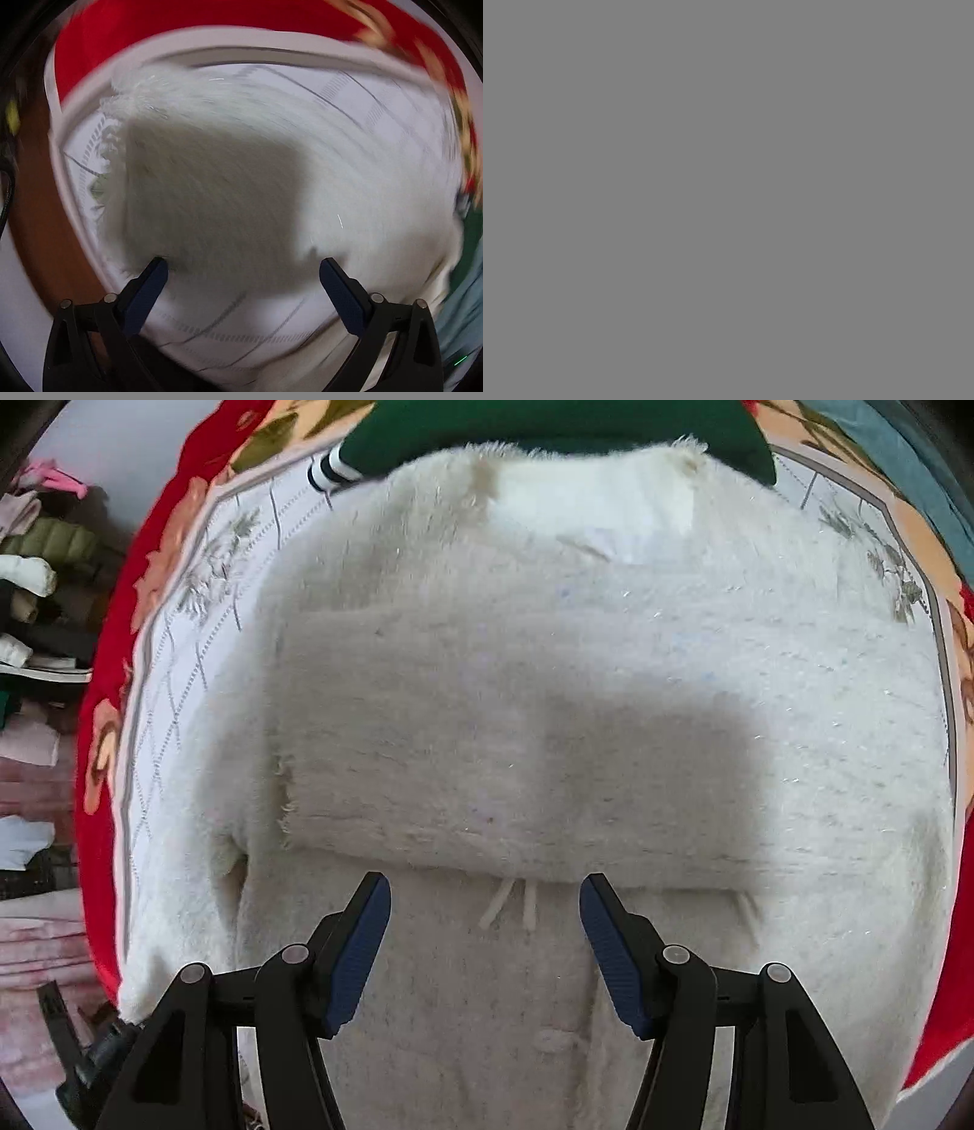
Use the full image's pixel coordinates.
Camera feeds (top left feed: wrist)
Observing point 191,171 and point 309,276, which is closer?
point 191,171

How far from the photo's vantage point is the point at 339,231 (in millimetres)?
112

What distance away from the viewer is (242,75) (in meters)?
0.086

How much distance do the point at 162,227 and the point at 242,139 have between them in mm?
69

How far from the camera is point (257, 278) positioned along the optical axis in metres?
0.113

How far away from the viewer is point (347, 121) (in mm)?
96

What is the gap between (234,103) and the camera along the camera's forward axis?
90 millimetres

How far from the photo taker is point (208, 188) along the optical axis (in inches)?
3.93

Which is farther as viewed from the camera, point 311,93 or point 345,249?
point 345,249

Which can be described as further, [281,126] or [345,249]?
[345,249]

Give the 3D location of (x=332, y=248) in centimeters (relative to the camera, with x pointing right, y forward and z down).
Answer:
(6.4, 11.4, 3.0)

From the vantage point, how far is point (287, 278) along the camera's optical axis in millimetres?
115

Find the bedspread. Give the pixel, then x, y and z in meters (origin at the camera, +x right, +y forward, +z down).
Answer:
(377,99), at (0.108, 0.096, -0.082)

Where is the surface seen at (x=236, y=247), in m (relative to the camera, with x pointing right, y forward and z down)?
(-0.002, 0.108, 0.025)

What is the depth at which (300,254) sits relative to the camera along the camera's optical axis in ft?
0.370

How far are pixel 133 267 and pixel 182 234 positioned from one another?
48 millimetres

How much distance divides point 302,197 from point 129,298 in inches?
4.24
